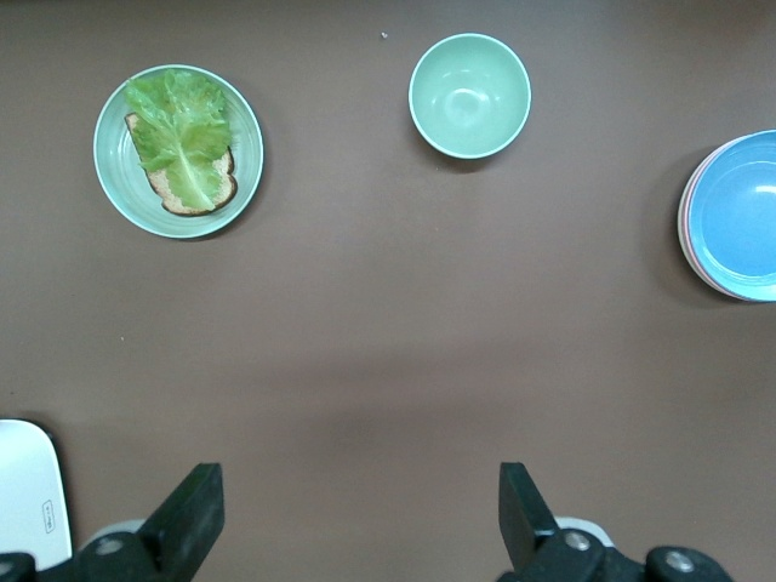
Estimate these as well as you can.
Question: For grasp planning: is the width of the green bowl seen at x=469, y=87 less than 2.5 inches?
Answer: no

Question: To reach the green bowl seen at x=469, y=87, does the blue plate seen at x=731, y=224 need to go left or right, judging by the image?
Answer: left

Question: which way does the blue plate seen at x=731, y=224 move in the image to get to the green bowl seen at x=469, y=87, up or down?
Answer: up

